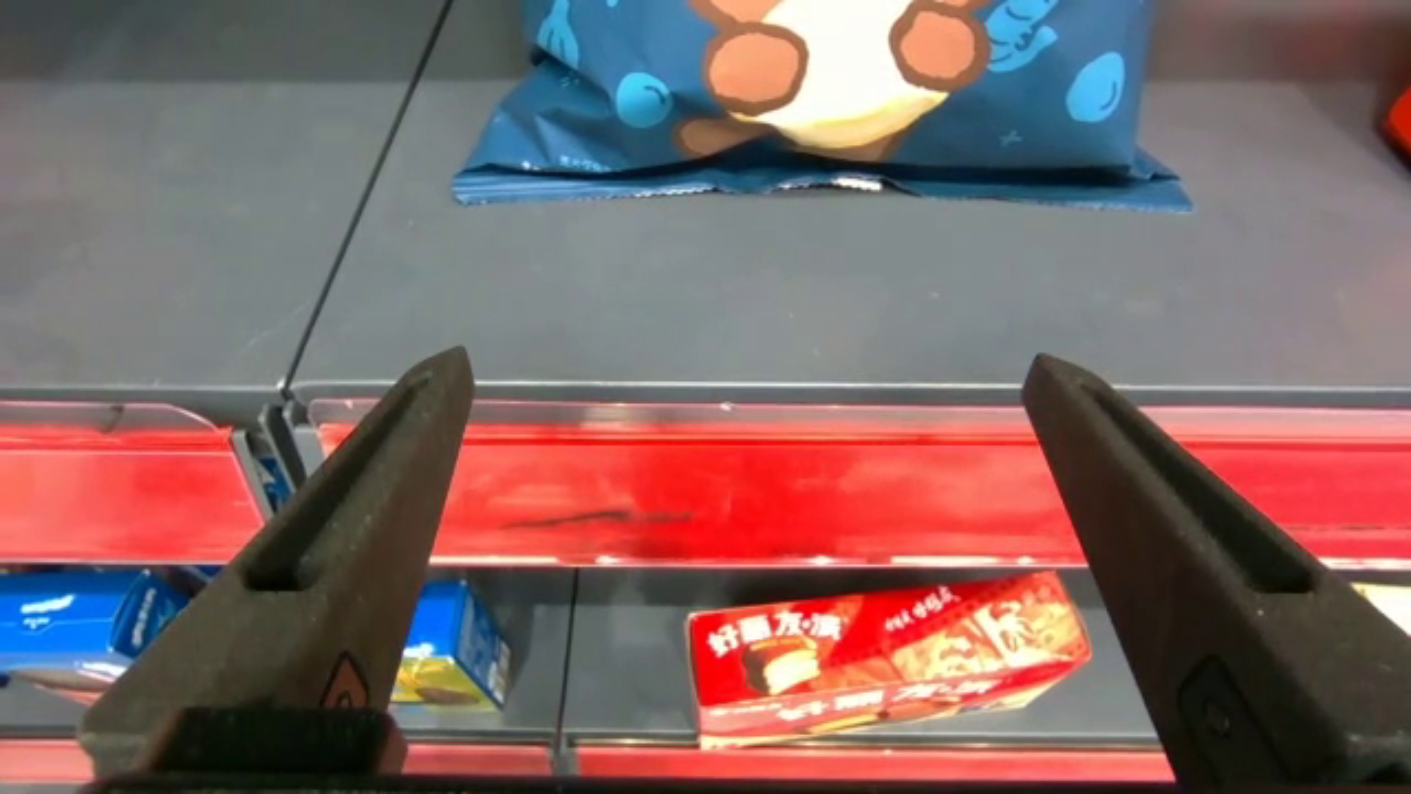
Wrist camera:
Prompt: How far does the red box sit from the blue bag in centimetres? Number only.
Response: 35.2

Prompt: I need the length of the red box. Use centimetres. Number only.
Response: 24.1

